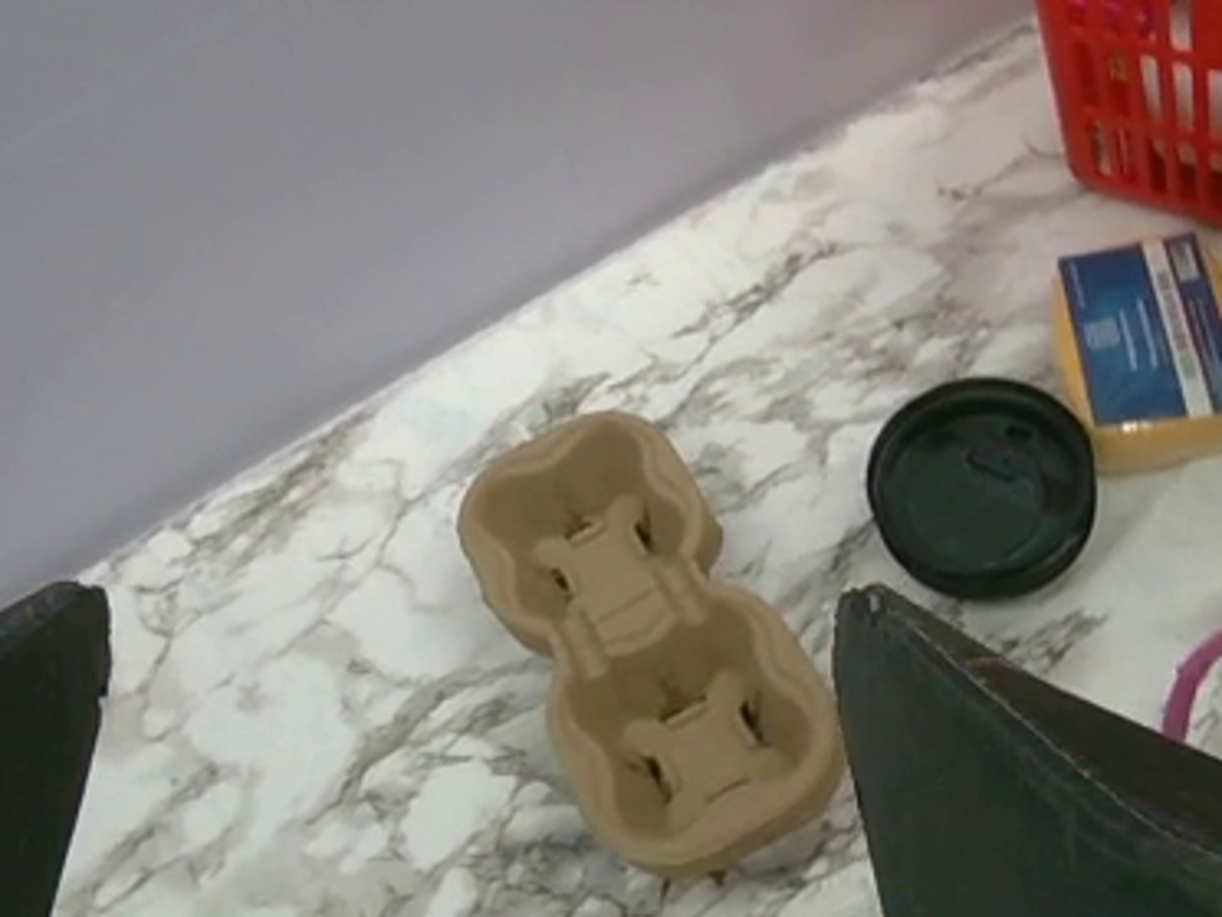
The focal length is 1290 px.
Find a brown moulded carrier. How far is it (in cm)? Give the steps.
Pixel: (691, 708)
Endpoints: (549, 695), (744, 591)
Apparent size = √((744 − 549)² + (695 − 591)²) = 221 px
Physical size ≈ 9.0 cm
Distance = focal length × physical size / apparent size = 1290 × 9.0 / 221 = 52.5 cm
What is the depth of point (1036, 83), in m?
0.717
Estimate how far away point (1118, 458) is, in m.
0.561
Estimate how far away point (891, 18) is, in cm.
72.2
